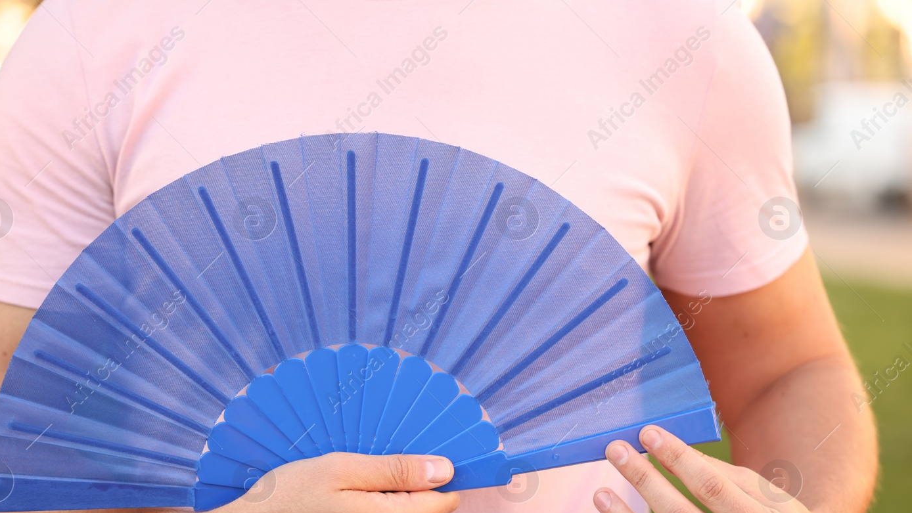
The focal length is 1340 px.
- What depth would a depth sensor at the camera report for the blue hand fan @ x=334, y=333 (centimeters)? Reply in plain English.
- 75.9 centimetres from the camera.
